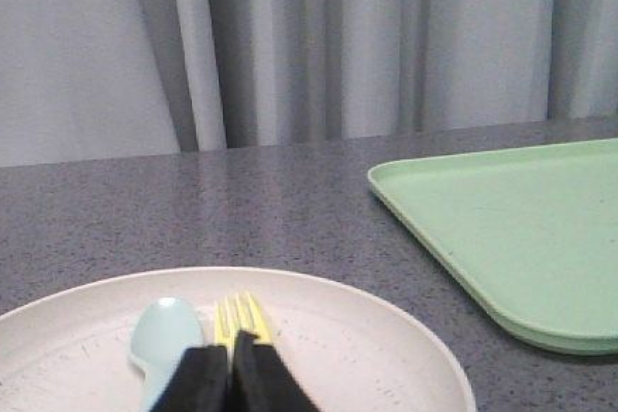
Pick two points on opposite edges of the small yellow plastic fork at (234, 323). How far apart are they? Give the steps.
Real size ≈ 2.4 cm
Opposite edges: (214, 330), (264, 315)
Size in the image = √((264 − 214)² + (330 − 315)²) = 52 px
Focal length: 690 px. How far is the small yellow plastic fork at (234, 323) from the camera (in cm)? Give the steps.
Depth = focal length × real size ÷ size in the image = 690 × 2.4 ÷ 52 = 31.8 cm
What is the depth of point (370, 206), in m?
0.47
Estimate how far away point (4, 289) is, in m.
0.39
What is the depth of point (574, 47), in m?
0.64
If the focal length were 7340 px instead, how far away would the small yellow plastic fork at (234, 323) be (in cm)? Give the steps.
Depth = focal length × real size ÷ size in the image = 7340 × 2.4 ÷ 52 = 338.8 cm
